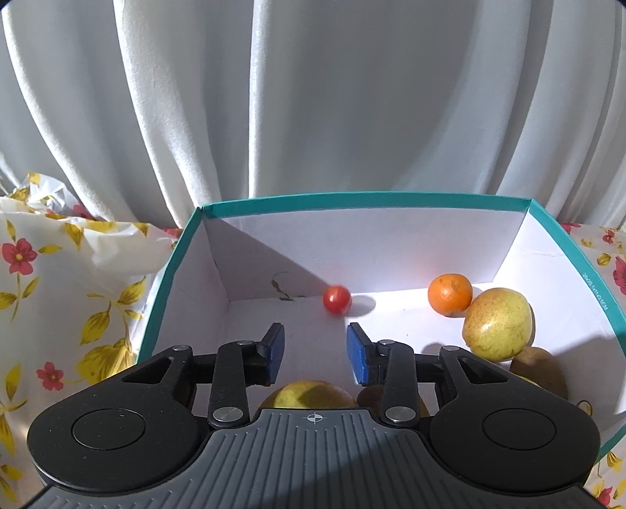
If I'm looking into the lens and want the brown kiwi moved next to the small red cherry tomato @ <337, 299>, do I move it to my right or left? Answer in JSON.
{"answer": "right"}
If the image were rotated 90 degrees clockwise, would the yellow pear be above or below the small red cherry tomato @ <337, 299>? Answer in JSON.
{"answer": "below"}
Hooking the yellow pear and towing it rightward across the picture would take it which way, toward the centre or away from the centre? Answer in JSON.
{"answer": "away from the centre"}
